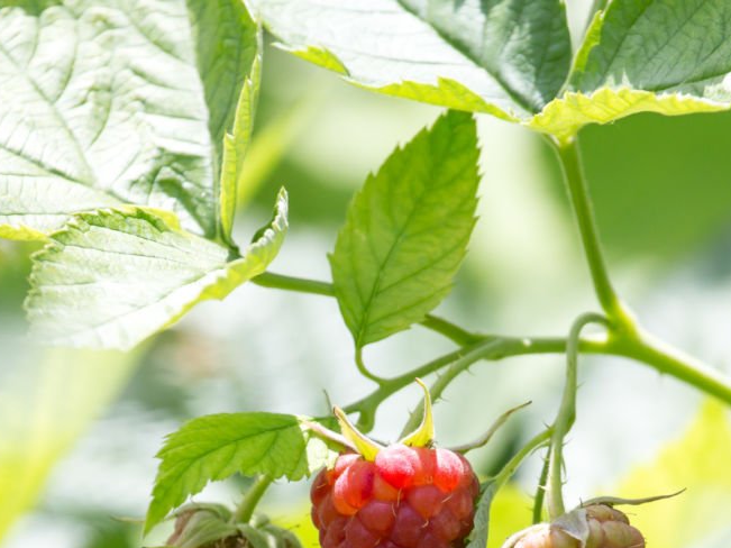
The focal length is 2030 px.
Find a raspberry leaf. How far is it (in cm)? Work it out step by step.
Position in the image: (134, 276)
Edges: (26, 303), (283, 237)
Size in the image = sqrt((283 - 26)^2 + (303 - 237)^2) = 265 px
True size ≈ 2.8 cm
Depth = focal length * true size / size in the image = 2030 * 2.8 / 265 = 21.4 cm
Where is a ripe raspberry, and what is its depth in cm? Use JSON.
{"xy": [394, 521], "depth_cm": 21.8}
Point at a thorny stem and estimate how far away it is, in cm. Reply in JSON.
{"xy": [619, 346], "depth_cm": 25.7}
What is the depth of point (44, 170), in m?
0.231
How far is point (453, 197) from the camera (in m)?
0.232
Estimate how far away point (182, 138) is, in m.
0.236
